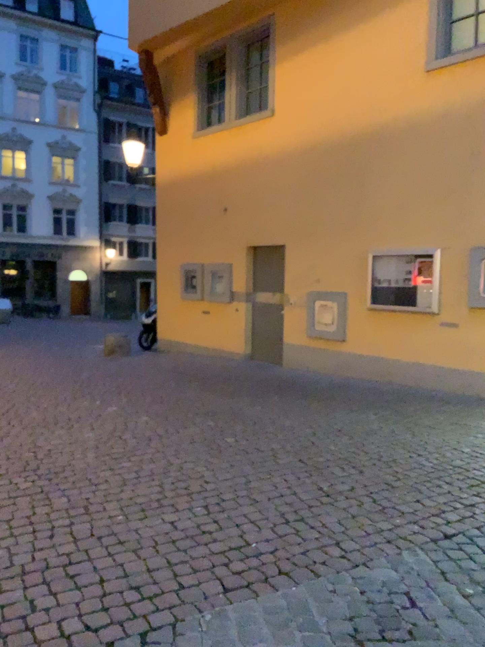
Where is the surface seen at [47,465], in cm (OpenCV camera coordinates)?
(-141, 108, 393)

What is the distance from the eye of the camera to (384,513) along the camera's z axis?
324 centimetres

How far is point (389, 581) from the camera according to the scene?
2.50 meters

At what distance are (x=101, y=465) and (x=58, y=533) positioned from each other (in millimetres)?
1047

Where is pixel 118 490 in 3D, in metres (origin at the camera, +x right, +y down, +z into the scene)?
(-0.80, 1.13, 3.51)

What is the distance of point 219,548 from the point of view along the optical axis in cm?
278

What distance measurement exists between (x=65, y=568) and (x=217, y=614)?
0.80 meters

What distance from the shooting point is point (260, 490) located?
358 centimetres

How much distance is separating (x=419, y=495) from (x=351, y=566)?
3.57 ft

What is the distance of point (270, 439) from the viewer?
15.5 ft

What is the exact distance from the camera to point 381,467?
403 centimetres

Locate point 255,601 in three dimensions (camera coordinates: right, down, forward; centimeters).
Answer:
(6, 123, 233)

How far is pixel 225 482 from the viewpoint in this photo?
370 centimetres

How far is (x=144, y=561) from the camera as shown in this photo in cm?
264

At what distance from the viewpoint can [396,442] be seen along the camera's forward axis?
465 cm
